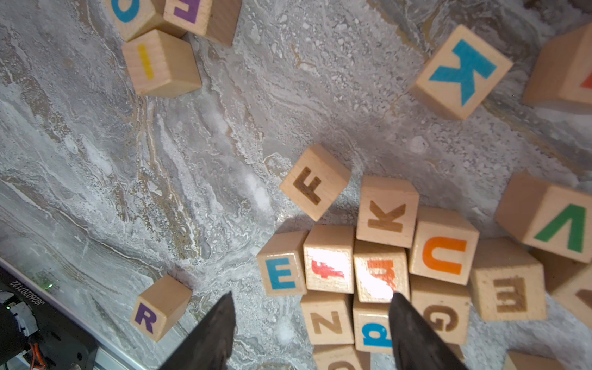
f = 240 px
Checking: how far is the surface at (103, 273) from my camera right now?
0.250 meters
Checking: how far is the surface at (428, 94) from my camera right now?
0.111 meters
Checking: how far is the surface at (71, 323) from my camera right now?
0.280 meters
